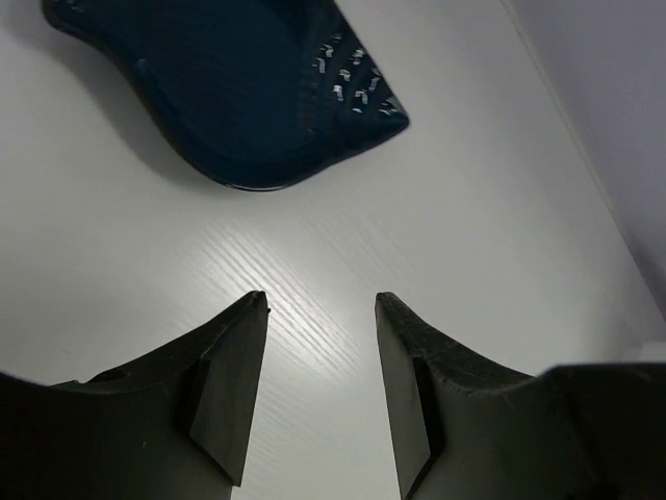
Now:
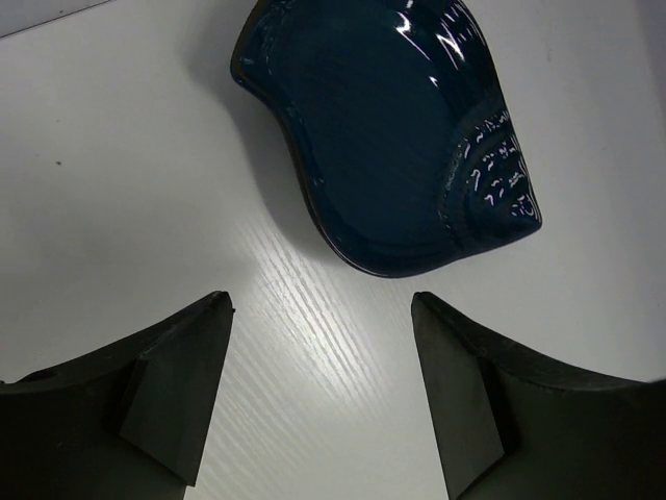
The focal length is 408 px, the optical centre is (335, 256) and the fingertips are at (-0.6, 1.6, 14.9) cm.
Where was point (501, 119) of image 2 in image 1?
[345, 31]
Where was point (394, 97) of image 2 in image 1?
[235, 27]
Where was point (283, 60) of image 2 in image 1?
[107, 3]
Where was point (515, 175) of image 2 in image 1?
[373, 81]
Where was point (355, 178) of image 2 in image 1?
[215, 110]
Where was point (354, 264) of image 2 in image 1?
[233, 185]
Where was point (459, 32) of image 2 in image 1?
out of view
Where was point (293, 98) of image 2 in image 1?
[130, 42]
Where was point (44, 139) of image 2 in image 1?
out of view
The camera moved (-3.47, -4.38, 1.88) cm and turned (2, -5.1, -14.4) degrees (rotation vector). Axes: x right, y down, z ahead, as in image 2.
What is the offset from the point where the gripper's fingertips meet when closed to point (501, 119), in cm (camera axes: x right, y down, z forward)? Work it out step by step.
Same point in image 1: (345, 31)
Lens distortion: small
With the camera's turn undone = (345, 31) rotated by (-2, 5.1, 14.4) degrees = (434, 60)
Disparity in x = 434 - 501 = -67 px
Pixels from centre = 434 - 335 = 99 px
Depth = (focal length × move right - pixels from centre × move ahead) / disparity = (408 × (-3.47) - 99 × 1.88) / (-67) = (-1415.76 - 186.12) / (-67) = -1601.88 / (-67) = 23.9 cm
Right of the camera = (x - centre x) × depth / focal length = (501 - 335) × 23.9 / 408 = 9.7 cm
Down from the camera = (y - centre y) × depth / focal length = (119 - 256) × 23.9 / 408 = -8.0 cm
Offset = (right, down, depth) - fingertips = (9.7, -8.0, 23.9) - (-0.6, 1.6, 14.9) = (10.3, -9.6, 9.0) cm
Is that point where the fingertips would close? no
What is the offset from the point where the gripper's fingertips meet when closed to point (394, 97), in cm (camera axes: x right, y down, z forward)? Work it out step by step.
Same point in image 1: (235, 27)
Lens distortion: small
With the camera's turn undone = (235, 27) rotated by (-2, 5.1, 14.4) degrees = (330, 35)
Disparity in x = 330 - 394 = -64 px
Pixels from centre = 330 - 335 = -5 px
Depth = (focal length × move right - pixels from centre × move ahead) / disparity = (408 × (-3.47) - (-5) × 1.88) / (-64) = (-1415.76 - (-9.4)) / (-64) = -1406.36 / (-64) = 22.0 cm
Right of the camera = (x - centre x) × depth / focal length = (394 - 335) × 22.0 / 408 = 3.2 cm
Down from the camera = (y - centre y) × depth / focal length = (97 - 256) × 22.0 / 408 = -8.6 cm
Offset = (right, down, depth) - fingertips = (3.2, -8.6, 22.0) - (-0.6, 1.6, 14.9) = (3.8, -10.2, 7.1) cm
Is that point where the fingertips would close? no
